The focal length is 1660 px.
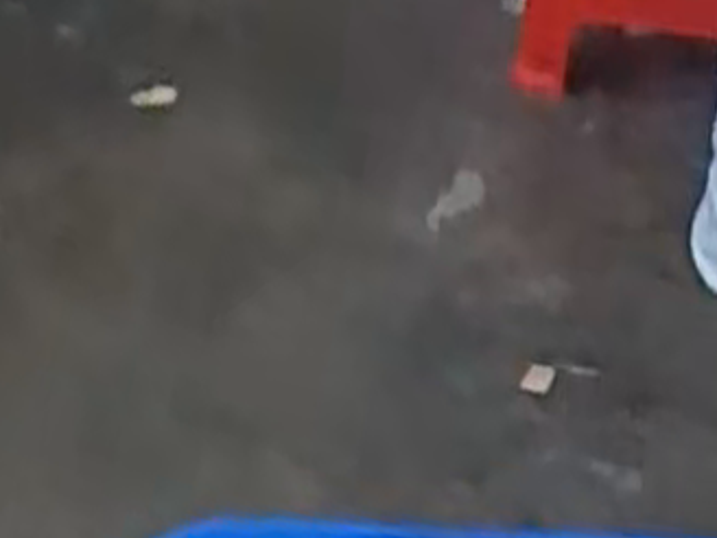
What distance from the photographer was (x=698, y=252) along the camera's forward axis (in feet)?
5.719

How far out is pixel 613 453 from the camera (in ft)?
5.025

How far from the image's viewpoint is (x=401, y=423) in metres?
1.650

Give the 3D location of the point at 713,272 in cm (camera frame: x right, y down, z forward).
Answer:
(37.2, 0.5, 171.6)

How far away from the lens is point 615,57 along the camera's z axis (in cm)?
207.0

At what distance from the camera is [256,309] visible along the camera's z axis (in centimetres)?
184.5

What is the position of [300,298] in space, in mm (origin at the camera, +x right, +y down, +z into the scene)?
(-61, 32, 1830)

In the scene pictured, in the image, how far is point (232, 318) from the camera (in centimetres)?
185.4

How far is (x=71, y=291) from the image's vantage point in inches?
73.26

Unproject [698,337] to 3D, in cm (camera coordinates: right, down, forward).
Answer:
(34.6, 7.1, 167.1)

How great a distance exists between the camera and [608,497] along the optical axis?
149.6 cm

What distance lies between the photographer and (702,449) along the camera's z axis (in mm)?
1500
